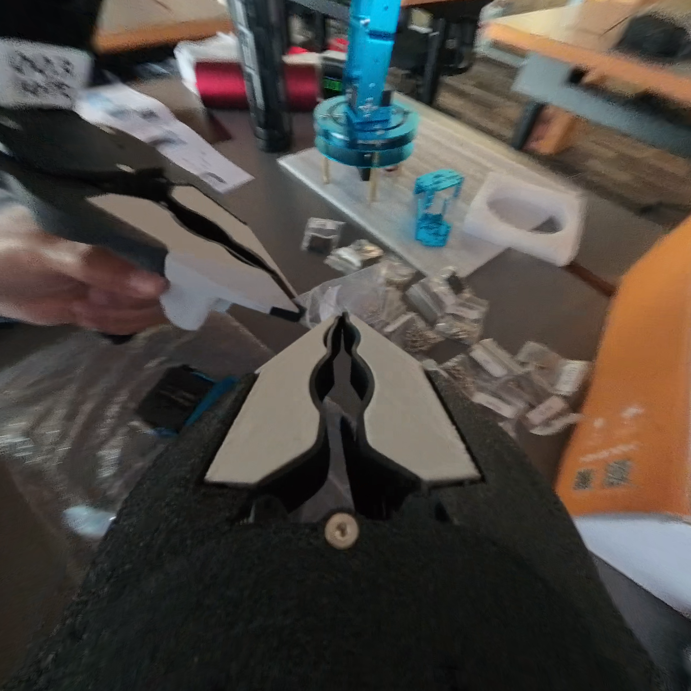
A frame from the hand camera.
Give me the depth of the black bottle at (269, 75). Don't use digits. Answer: thirty-seven centimetres
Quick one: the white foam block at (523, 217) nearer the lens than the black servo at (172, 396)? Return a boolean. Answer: false
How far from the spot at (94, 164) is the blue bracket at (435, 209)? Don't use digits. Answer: thirty-four centimetres
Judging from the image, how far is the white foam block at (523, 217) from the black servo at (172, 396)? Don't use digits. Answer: forty-three centimetres
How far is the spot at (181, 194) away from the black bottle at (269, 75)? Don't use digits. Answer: thirty-three centimetres
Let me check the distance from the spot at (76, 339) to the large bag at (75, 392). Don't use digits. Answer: five centimetres
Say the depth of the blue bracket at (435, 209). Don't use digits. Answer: thirty-seven centimetres
